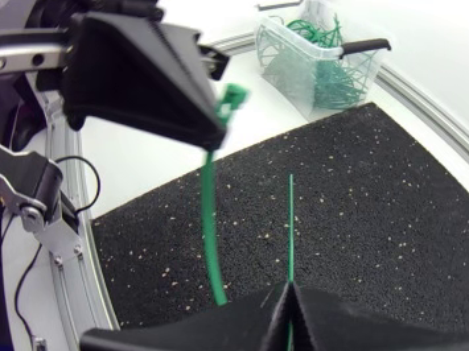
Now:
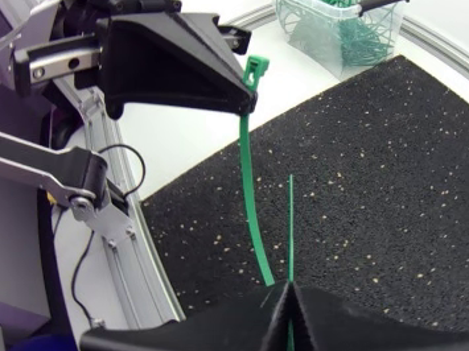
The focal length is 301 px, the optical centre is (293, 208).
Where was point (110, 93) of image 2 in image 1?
[71, 101]
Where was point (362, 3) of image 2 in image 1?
[344, 46]
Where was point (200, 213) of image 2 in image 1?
[150, 241]
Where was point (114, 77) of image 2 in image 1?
[78, 84]
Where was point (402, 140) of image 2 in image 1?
[363, 189]
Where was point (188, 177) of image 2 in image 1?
[142, 202]
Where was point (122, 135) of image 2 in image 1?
[81, 147]
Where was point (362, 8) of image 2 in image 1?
[344, 51]
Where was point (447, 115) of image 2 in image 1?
[411, 167]
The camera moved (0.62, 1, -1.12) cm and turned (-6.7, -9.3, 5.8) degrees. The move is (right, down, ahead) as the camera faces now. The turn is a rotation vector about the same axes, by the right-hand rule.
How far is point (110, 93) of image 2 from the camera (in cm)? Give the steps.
In image 1: (71, 101)
Lens distortion: too large to triangulate
Estimated depth: about 12.8 cm
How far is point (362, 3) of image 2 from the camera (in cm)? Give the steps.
In image 1: (344, 46)
Lens distortion: too large to triangulate
Estimated depth: about 37.6 cm
